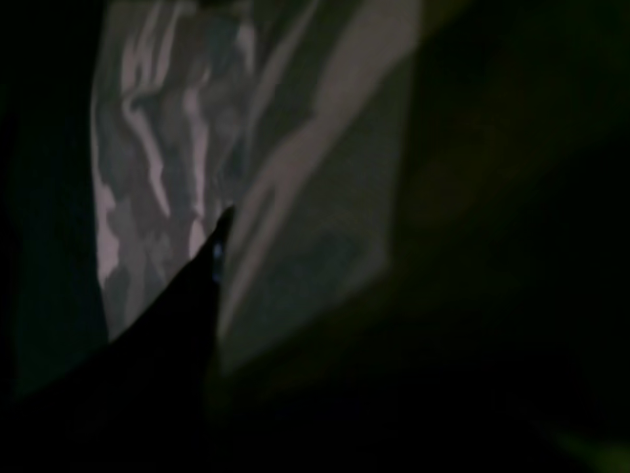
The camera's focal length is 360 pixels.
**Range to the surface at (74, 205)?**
9.2 inches

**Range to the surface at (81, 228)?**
9.1 inches

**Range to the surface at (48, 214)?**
9.5 inches

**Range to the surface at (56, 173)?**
9.3 inches

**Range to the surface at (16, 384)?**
10.2 inches

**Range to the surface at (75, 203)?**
9.1 inches

